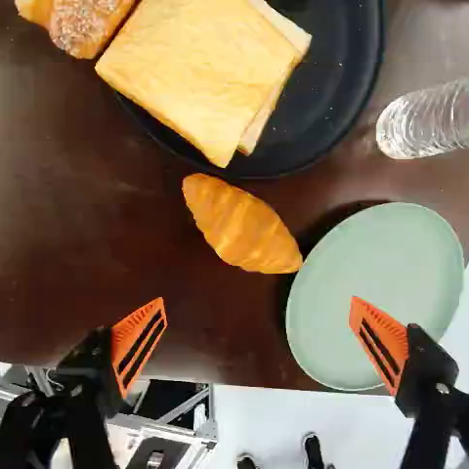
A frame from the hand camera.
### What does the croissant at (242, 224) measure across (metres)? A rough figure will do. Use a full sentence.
The croissant at (242, 224) has a width of 0.06m.

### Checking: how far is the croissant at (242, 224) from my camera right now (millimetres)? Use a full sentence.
From the viewpoint of this photo, the croissant at (242, 224) is 204mm away.

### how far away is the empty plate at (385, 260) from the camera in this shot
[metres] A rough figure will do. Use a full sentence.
The distance between the lens and the empty plate at (385, 260) is 0.29m.

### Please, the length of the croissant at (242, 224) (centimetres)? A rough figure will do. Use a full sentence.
The longest visible dimension of the croissant at (242, 224) is 13cm.

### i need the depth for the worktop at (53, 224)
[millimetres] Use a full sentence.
The distance between the lens and the worktop at (53, 224) is 207mm.

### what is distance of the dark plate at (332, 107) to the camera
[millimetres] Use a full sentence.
From the lens, the dark plate at (332, 107) is about 229mm away.

